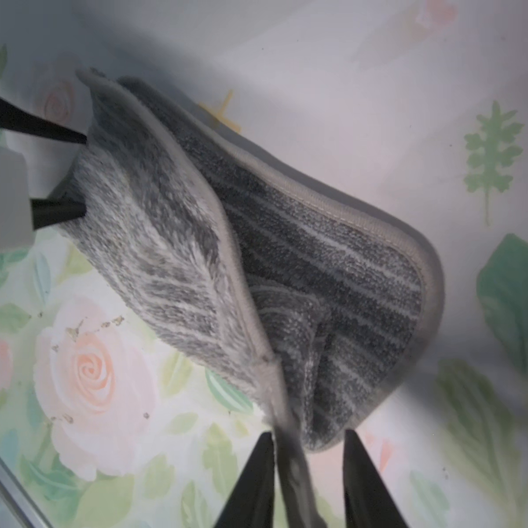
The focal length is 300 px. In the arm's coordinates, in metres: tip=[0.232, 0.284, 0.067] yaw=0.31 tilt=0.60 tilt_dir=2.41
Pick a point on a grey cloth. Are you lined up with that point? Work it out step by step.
Grey cloth: pixel (295, 294)
Spot straight below the gripper: (333, 394)
Offset right in the picture: about -0.017 m
Offset up in the picture: about 0.043 m
Picture right, in the arm's axes = (cos(yaw), sin(yaw)) = (cos(0.31), sin(0.31)) = (0.952, 0.305)
Picture up, in the arm's axes = (-sin(yaw), cos(yaw)) = (-0.305, 0.952)
Move = offset right * picture right + offset up * picture up = -0.017 * (0.952, 0.305) + 0.043 * (-0.305, 0.952) = (-0.029, 0.036) m
New position = tip + move = (0.232, 0.284) + (-0.029, 0.036) = (0.203, 0.320) m
Length of the move = sqrt((-0.029)^2 + 0.036^2) = 0.046 m
Lined up (within 0.02 m)? 0.046 >= 0.02, so no
